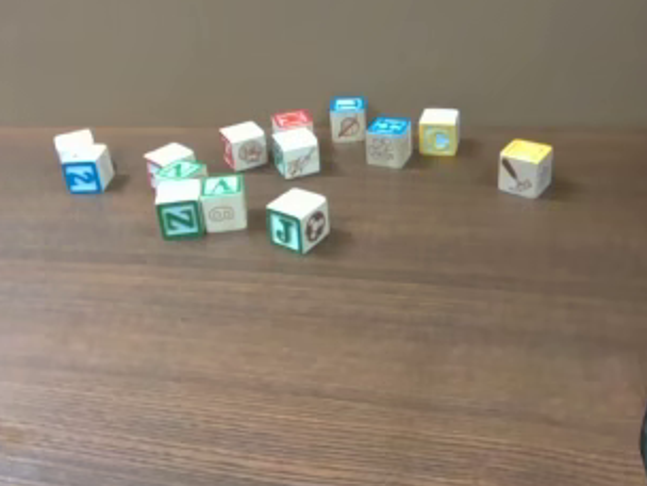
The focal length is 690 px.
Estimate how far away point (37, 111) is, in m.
0.713
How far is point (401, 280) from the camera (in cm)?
42.9
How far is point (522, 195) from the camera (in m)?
0.508
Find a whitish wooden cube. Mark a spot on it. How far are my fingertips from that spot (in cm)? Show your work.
Where the fingertips would meet: pixel (309, 403), depth ≈ 9.5 cm
Whitish wooden cube: pixel (296, 214), depth ≈ 45.5 cm
Forward = object depth - fingertip depth = 45.5 - 9.5 = 36.0 cm
Right of the fingertips ≈ -0.9 cm
Down from the fingertips ≈ 0.8 cm
Total distance = sqrt(forward^2 + right^2 + down^2) = sqrt(36.0^2 + (-0.9)^2 + 0.8^2) = 36.0 cm
